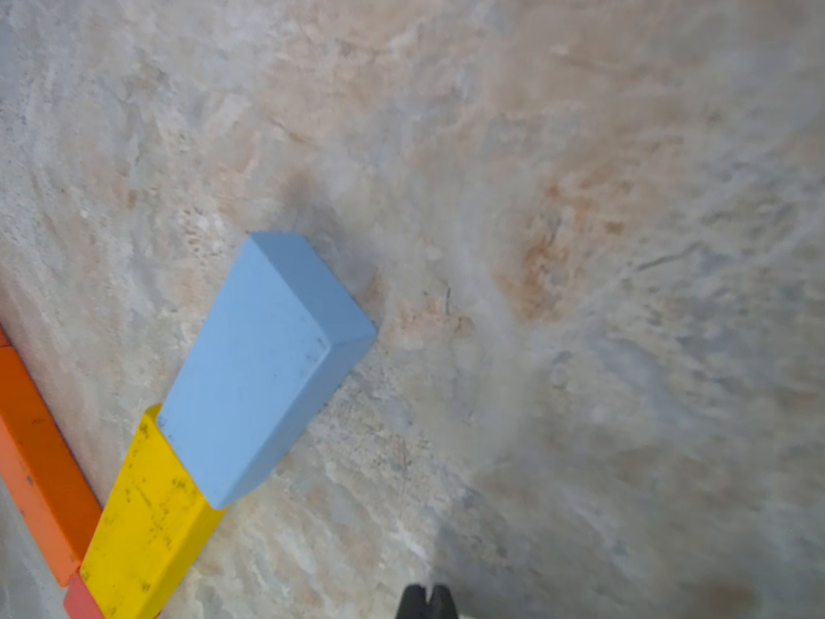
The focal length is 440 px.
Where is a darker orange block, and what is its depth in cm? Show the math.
Position in the image: (12, 421)
Edge pixels: (3, 477), (66, 444)
Size in pixels = √((66 - 3)² + (477 - 444)²) = 71 px
Actual size ≈ 2.8 cm
Depth = focal length × actual size / size in pixels = 440 × 2.8 / 71 = 17.4 cm
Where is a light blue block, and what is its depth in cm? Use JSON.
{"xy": [287, 334], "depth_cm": 9.0}
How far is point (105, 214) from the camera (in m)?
0.133
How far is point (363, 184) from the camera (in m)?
0.090
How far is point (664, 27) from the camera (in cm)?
6.2
